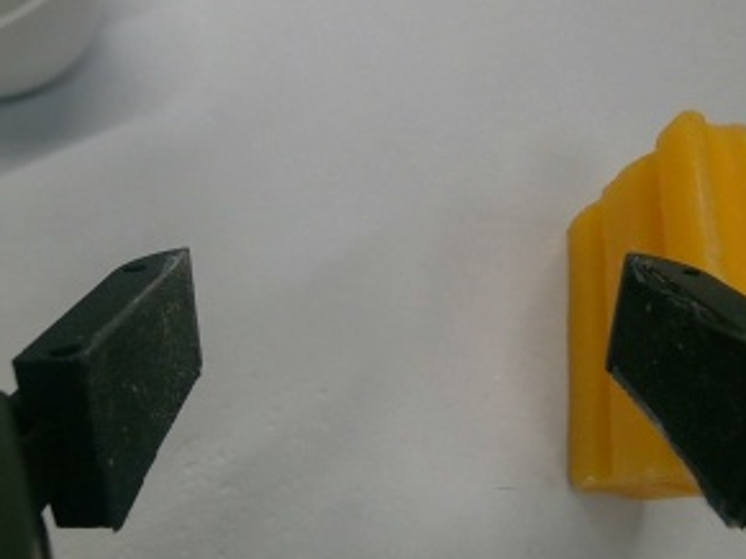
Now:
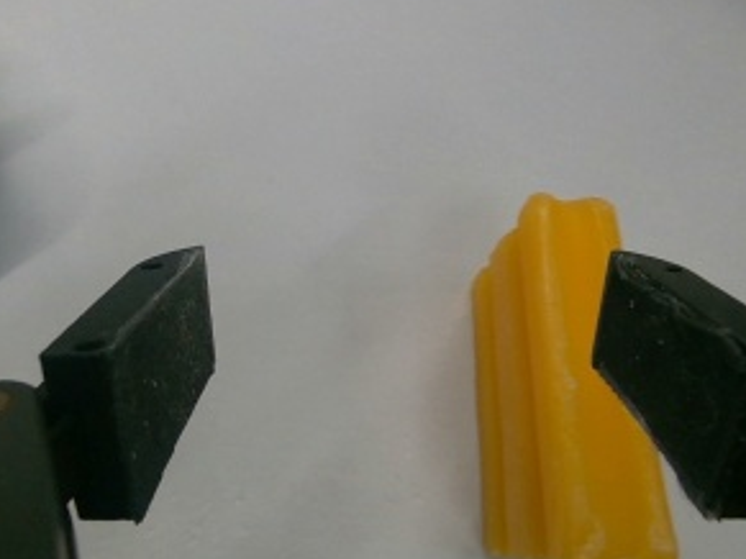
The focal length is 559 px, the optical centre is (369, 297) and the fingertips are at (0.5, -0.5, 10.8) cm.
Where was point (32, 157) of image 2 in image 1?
[139, 28]
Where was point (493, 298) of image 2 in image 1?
[603, 232]
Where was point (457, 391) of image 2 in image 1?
[550, 324]
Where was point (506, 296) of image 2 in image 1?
[630, 222]
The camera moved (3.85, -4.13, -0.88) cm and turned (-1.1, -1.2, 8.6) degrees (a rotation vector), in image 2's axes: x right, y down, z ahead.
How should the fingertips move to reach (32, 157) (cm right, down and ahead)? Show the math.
In image 1: (139, 28)
Lens distortion: small
With the camera's turn undone = (139, 28) rotated by (1.1, 1.2, -8.6) degrees = (112, 54)
Disparity in y = 54 - 157 = -103 px
Pixels from centre = 54 - 297 = -243 px
Depth = (focal length · move down - pixels from centre · move ahead) / disparity = (559 · (-4.13) - (-243) · (-0.88)) / (-103) = (-2308.67 - 213.84) / (-103) = -2522.51 / (-103) = 24.5 cm
Right of the camera ≈ -15.0 cm
Down from the camera ≈ -6.2 cm
Offset = (right, down, depth) - fingertips = (-15.0, -6.2, 24.5) - (0.5, -0.5, 10.8) = (-15.5, -5.7, 13.7) cm
If I closed now, would that point be between the fingertips? no
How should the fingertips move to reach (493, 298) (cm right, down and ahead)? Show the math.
In image 1: (603, 232)
Lens distortion: small
With the camera's turn undone = (603, 232) rotated by (1.1, 1.2, -8.6) degrees = (604, 185)
Disparity in y = 185 - 298 = -113 px
Pixels from centre = 185 - 297 = -112 px
Depth = (focal length · move down - pixels from centre · move ahead) / disparity = (559 · (-4.13) - (-112) · (-0.88)) / (-113) = (-2308.67 - 98.56) / (-113) = -2407.23 / (-113) = 21.3 cm
Right of the camera = (x - centre x) · depth / focal length = (493 - 369) · 21.3 / 559 = 4.7 cm
Down from the camera = (y - centre y) · depth / focal length = (298 - 297) · 21.3 / 559 = 0.0 cm
Offset = (right, down, depth) - fingertips = (4.7, 0.0, 21.3) - (0.5, -0.5, 10.8) = (4.2, 0.5, 10.5) cm
If I closed now, would that point be between the fingertips? no
